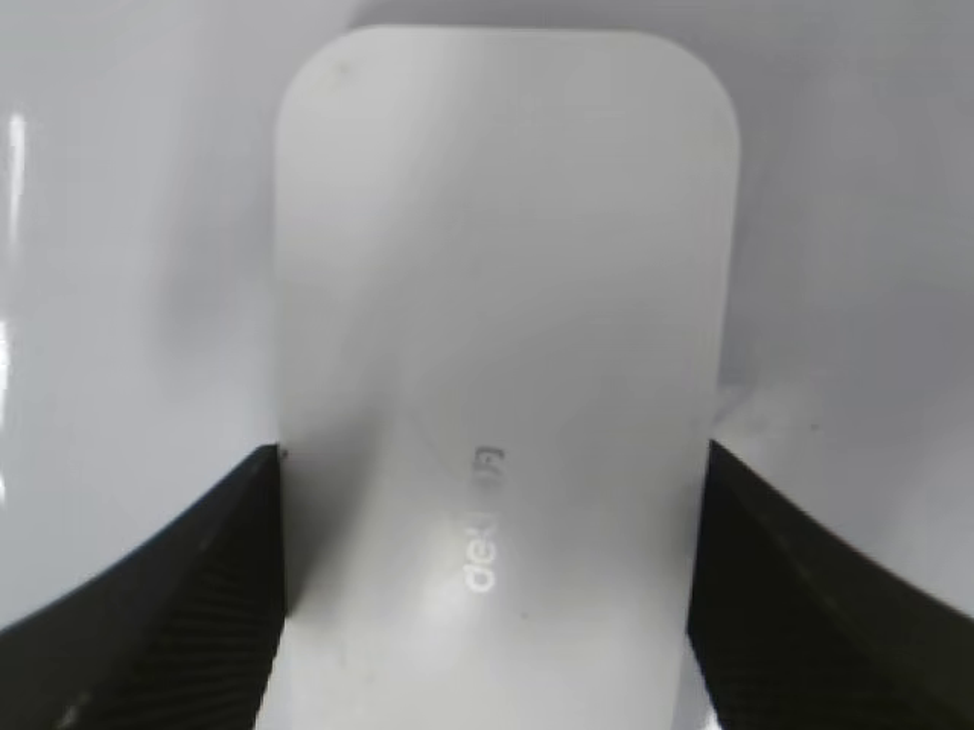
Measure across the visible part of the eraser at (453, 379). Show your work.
True size ≈ 6.2 cm
Edge pixels: (278, 375), (715, 387)
Size in pixels = √((715 - 278)² + (387 - 375)²) = 437 px
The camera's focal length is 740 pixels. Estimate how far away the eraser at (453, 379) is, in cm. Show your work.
Distance from the camera = focal length · true size / size in pixels = 740 · 6.2 / 437 = 10.5 cm
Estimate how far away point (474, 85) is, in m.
0.097
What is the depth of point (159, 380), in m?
0.137
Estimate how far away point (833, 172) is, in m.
0.122
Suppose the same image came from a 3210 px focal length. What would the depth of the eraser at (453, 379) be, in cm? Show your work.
Distance from the camera = focal length · true size / size in pixels = 3210 · 6.2 / 437 = 45.5 cm
